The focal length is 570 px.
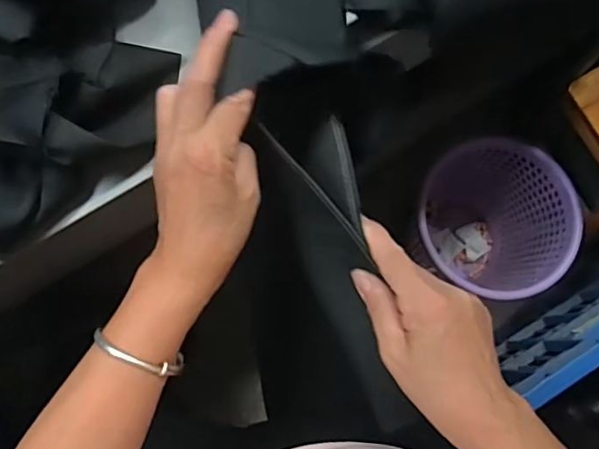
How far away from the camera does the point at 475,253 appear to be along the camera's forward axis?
118.6 cm

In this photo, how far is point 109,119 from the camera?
0.438 m

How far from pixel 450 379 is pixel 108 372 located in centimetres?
21.4

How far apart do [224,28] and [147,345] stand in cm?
20.4

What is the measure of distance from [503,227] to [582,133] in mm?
295

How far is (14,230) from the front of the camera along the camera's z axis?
0.418 meters

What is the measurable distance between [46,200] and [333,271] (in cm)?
22.6

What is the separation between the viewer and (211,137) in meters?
0.346

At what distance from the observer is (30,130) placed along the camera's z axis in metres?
0.397

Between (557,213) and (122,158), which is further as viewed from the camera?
(557,213)

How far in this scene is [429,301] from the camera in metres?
0.346

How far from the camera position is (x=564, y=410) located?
832mm

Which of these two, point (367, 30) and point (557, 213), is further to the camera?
point (557, 213)

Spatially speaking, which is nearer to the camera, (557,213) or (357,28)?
(357,28)

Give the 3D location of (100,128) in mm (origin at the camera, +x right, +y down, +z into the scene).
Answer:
(-152, -72, 433)

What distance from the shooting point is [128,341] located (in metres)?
0.355

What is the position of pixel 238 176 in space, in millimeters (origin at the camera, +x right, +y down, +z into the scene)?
(-40, -31, 373)

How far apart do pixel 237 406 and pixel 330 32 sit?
0.388 m

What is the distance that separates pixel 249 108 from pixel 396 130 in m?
0.568

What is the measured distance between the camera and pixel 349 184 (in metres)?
0.401

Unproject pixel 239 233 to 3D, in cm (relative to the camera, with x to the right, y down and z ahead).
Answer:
(-3.9, 0.6, 36.8)
